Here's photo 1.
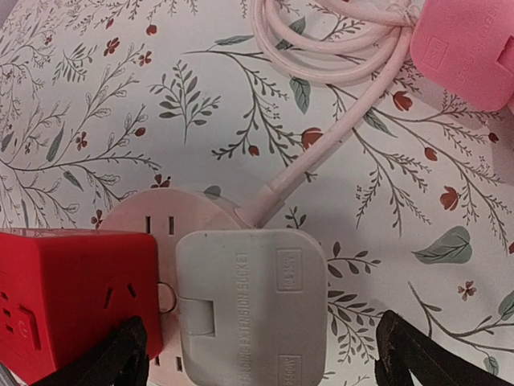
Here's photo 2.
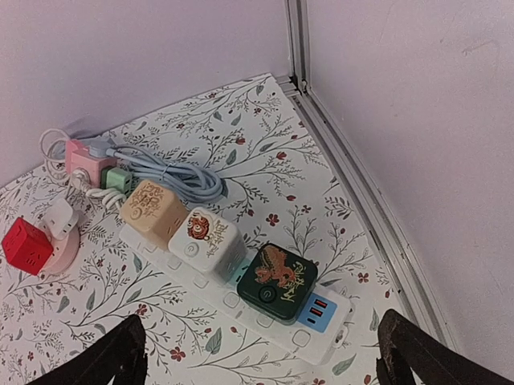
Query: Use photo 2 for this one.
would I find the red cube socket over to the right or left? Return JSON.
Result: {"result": "left"}
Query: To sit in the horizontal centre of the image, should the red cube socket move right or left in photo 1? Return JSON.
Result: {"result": "right"}
